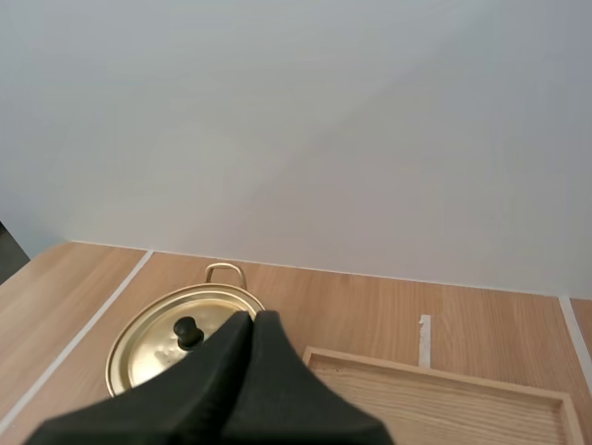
How far off is point (442, 258) from whoever took this picture? Use centimetres. No need to be exact. Number only. 49
Depth of point (131, 120) minus depth of point (404, 109)? Use centimetres. No need to be exact. Number only. 10
Which is farther away in this picture, point (538, 65) or point (166, 156)? point (166, 156)
